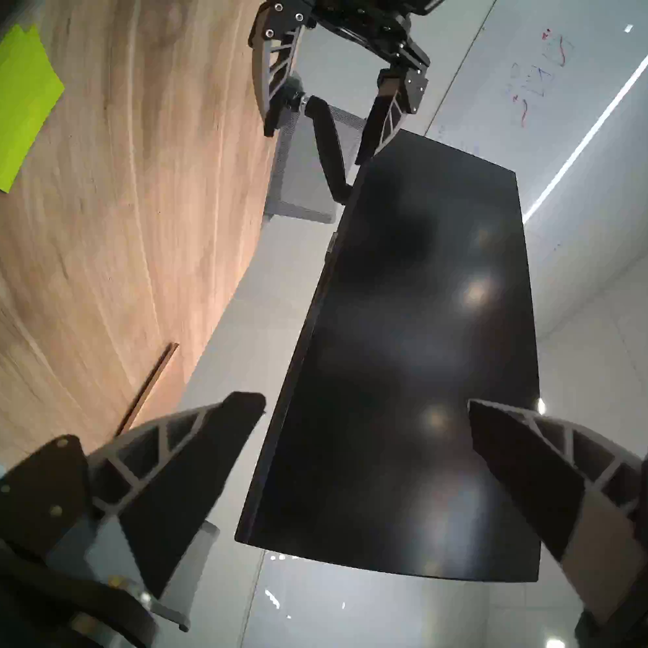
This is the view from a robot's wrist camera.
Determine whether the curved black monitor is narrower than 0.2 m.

no

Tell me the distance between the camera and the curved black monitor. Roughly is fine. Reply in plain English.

The camera is separated from the curved black monitor by 0.35 m.

